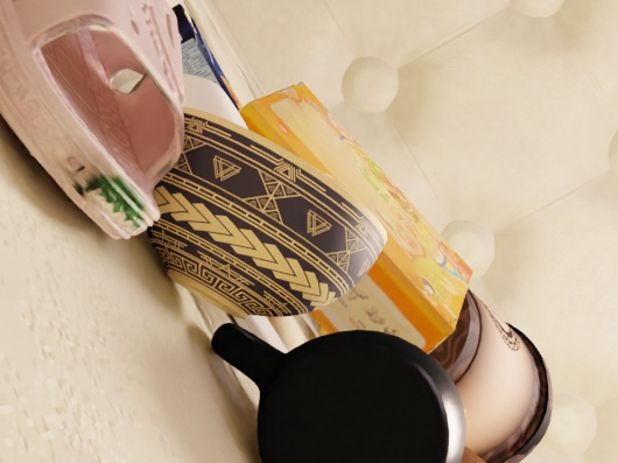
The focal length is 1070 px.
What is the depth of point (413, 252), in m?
0.70
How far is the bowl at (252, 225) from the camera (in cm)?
46.6
